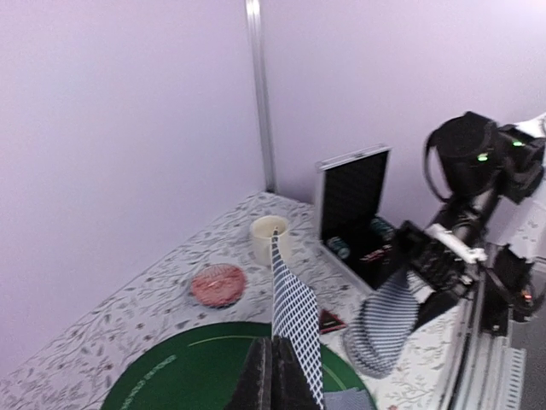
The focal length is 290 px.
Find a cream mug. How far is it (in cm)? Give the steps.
Pixel: (262, 228)
Opposite edges: (251, 243), (290, 237)
Size in the image = √((290 - 251)² + (243 - 237)²) = 39 px
Physical size ≈ 9.2 cm
Depth = focal length · physical size / size in the image = 290 · 9.2 / 39 = 68.4 cm
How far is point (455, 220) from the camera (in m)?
0.25
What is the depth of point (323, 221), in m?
0.68
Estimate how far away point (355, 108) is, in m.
0.74
